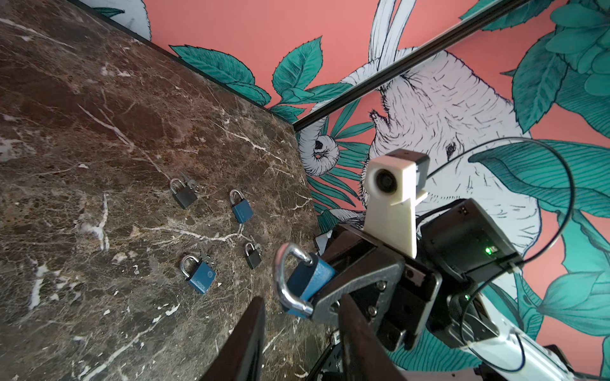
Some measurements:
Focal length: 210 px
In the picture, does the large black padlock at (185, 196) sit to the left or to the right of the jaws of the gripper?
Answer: Left
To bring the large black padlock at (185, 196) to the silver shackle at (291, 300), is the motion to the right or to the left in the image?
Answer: Right
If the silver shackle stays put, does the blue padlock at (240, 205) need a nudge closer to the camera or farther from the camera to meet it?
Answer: Closer
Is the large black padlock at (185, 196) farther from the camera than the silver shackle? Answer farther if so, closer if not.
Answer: Farther
